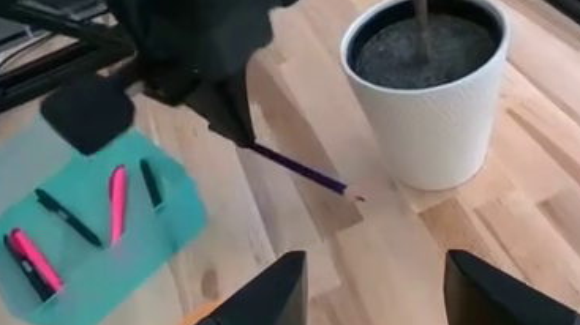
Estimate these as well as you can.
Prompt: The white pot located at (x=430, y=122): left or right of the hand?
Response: right

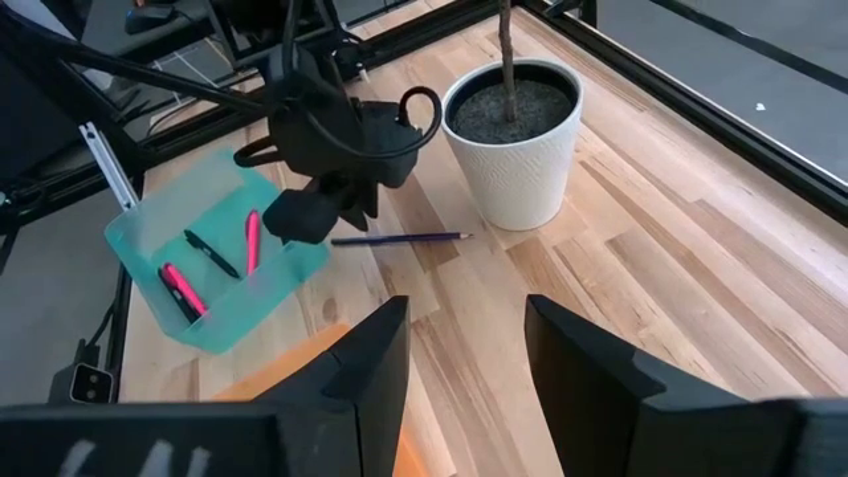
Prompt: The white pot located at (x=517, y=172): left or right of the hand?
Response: right

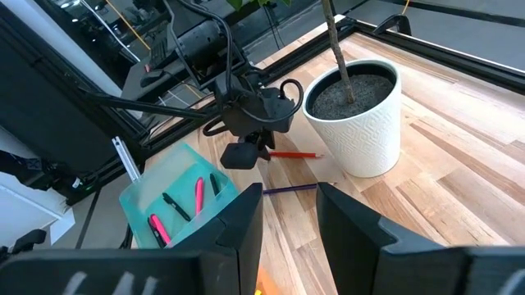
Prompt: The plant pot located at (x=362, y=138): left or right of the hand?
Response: right

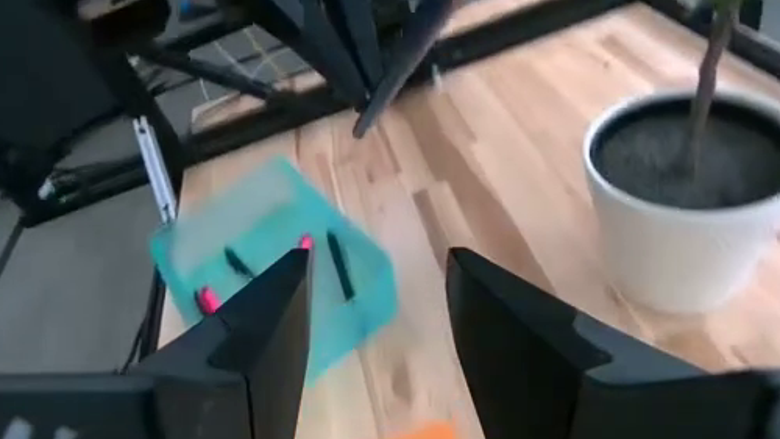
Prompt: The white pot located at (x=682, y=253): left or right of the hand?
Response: right

